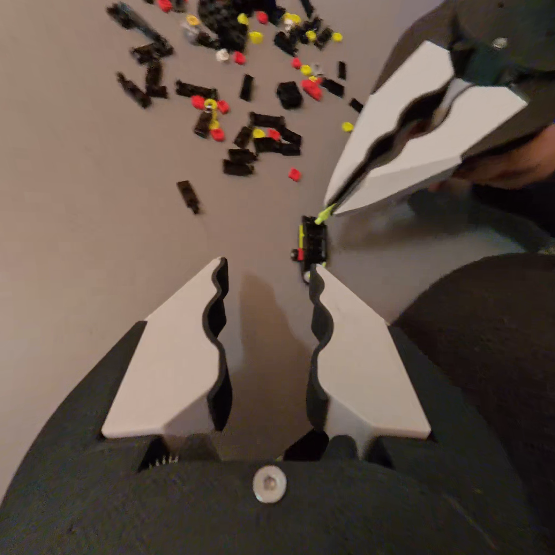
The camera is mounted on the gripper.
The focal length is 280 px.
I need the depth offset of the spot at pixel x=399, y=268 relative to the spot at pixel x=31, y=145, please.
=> The offset in depth of the spot at pixel x=399, y=268 relative to the spot at pixel x=31, y=145 is 8.1 centimeters.
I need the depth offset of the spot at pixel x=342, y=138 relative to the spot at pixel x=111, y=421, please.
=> The offset in depth of the spot at pixel x=342, y=138 relative to the spot at pixel x=111, y=421 is 18.7 centimeters.
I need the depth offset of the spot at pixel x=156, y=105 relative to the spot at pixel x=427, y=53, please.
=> The offset in depth of the spot at pixel x=156, y=105 relative to the spot at pixel x=427, y=53 is 3.2 centimeters.
